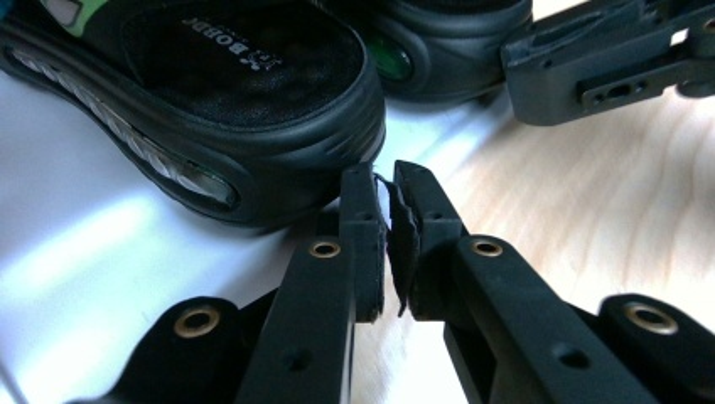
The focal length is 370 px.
Question: Check: the black sandal seen at column 245, row 93 nearer than 5 inches to camera?
Answer: yep

Question: Less than 3 inches from the camera: is that where the surface at column 567, row 278 is?
Answer: nope

Question: How far away does the surface at column 532, row 204 sit from the point where this was shot? Measure in inches. Just the number.
Answer: 5.7

Question: I'd like to know which is nearer the camera: the surface at column 262, row 85 or the surface at column 555, row 249.
Answer: surface at column 262, row 85

Question: Do you think the surface at column 469, row 56 or the surface at column 49, row 217 is closer to the camera?
Answer: surface at column 49, row 217

Question: Camera-to-surface at column 26, row 297 range? Measure in inches. Just the number.
Answer: 3.5

Question: how far away is the surface at column 469, row 56 from the black sandal seen at column 245, row 93
Measure in inches. Just the number.
Answer: 3.1

